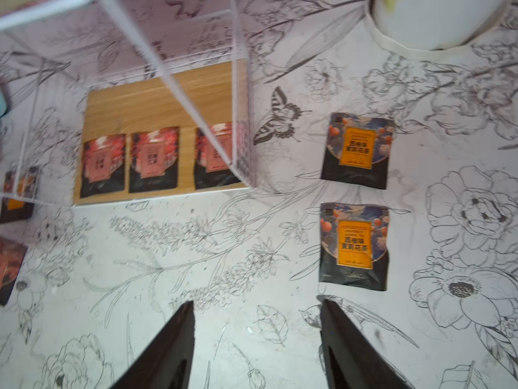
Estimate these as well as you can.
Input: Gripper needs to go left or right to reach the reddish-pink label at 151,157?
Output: It's left for the reddish-pink label at 151,157.
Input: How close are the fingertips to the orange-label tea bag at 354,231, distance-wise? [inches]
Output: My estimate: 7.9 in.
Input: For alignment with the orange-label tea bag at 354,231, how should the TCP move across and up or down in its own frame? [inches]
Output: Go 4.5 in right and 2.7 in down.
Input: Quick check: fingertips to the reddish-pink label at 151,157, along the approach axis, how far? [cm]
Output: I'd say 24.8 cm.
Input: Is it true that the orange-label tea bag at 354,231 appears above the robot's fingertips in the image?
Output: Yes.
